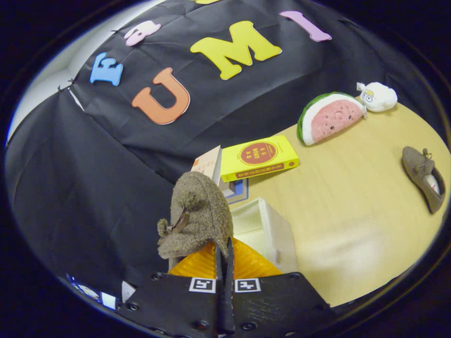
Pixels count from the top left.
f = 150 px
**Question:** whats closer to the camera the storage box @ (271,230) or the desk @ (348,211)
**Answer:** Comparing the storage box @ (271,230) with the desk @ (348,211), the nearer to the camera is the storage box.

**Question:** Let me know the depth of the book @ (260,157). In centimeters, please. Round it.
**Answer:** The distance from the camera to the book @ (260,157) is 51 centimeters.

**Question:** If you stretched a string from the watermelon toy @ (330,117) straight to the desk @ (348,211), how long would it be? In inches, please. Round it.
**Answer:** A straight line from the watermelon toy @ (330,117) to the desk @ (348,211) would be 14 inches long.

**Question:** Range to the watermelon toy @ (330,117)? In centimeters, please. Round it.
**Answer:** The watermelon toy @ (330,117) sits 40 centimeters from the camera.

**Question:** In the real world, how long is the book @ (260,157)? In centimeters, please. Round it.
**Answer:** The overall length of the book @ (260,157) works out to 26 centimeters.

